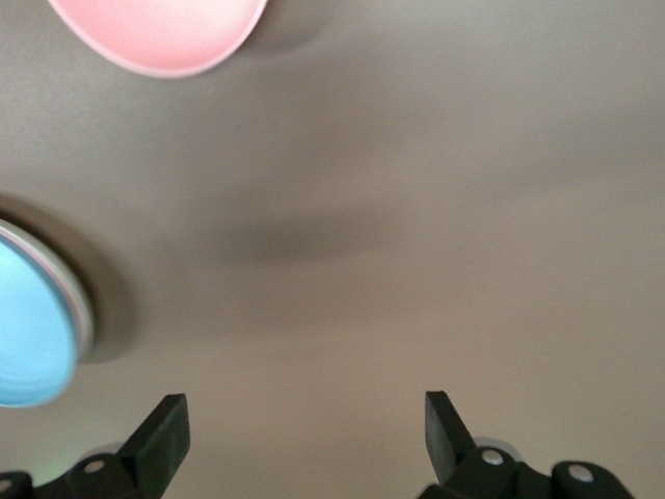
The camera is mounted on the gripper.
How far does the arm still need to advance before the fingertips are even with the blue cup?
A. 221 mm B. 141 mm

A. 221 mm

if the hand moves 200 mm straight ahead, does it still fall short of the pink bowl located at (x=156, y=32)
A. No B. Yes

A. No

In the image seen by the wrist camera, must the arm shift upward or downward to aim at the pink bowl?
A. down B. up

B. up

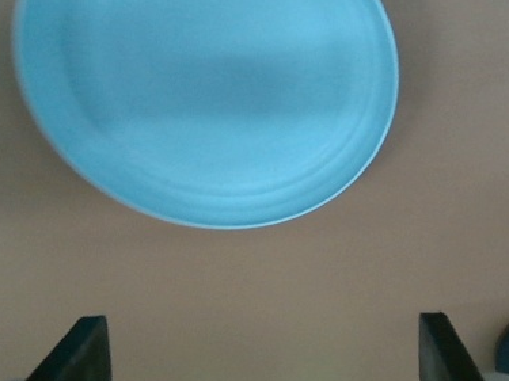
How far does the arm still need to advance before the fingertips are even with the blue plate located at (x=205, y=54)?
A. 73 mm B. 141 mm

B. 141 mm

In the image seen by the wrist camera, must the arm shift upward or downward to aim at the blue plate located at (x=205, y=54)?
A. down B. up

B. up

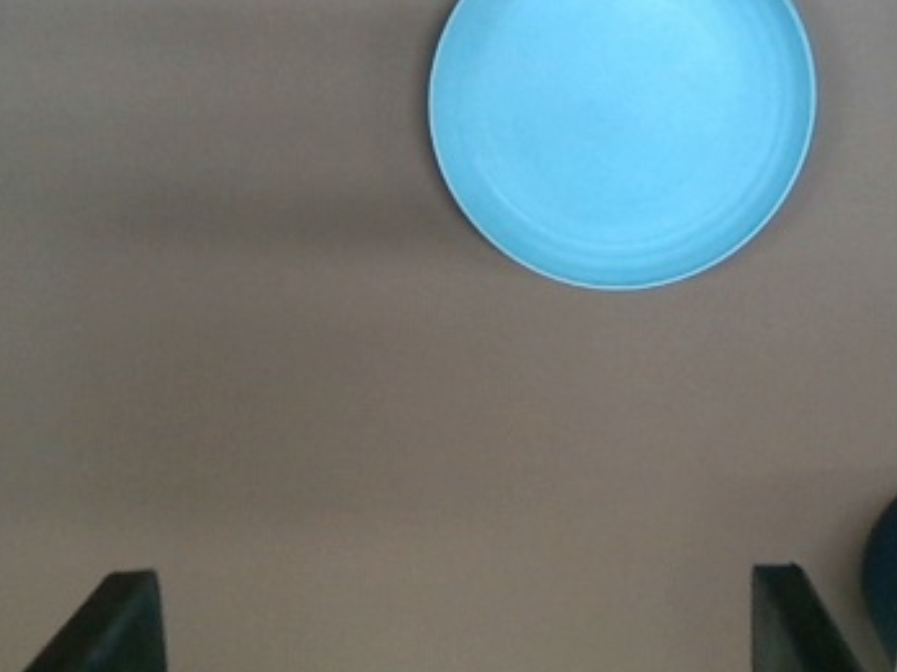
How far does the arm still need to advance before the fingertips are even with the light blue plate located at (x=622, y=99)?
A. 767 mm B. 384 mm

B. 384 mm

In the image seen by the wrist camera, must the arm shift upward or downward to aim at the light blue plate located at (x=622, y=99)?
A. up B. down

A. up

